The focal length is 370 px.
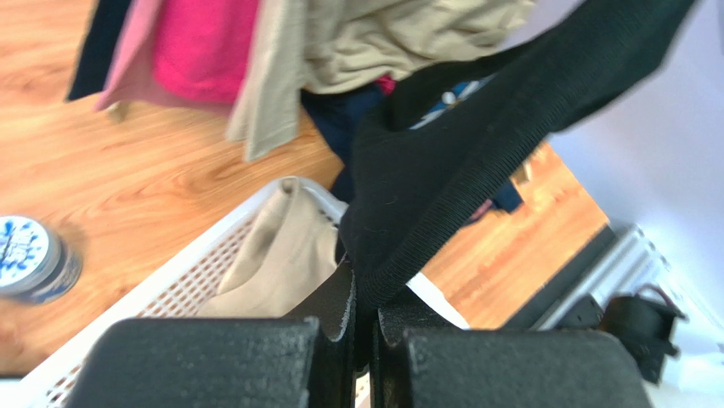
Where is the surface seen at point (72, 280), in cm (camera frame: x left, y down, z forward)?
(28.9, 7.1, 35.5)

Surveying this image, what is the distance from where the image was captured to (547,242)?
0.587m

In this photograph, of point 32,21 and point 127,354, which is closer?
point 127,354

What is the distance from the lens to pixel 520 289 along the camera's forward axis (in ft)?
1.752

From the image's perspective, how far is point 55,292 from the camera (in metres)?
0.342

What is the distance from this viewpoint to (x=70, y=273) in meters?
0.350

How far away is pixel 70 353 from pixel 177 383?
0.313 metres

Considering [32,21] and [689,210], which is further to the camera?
[689,210]

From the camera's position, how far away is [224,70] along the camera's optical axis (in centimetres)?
31.4

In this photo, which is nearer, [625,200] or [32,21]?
[32,21]

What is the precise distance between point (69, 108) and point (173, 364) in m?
0.537

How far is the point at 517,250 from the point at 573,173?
262 mm

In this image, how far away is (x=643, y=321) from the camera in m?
0.395

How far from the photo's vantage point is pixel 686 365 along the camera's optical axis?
35.8 cm

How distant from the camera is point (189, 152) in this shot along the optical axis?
17.90 inches

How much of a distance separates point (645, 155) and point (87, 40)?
2.466ft

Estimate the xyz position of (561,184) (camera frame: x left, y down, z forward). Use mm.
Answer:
(-345, -40, 652)

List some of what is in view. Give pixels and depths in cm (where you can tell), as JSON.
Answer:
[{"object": "t-shirt", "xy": [476, 144]}, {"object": "small tin", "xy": [31, 255], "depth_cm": 30.3}]
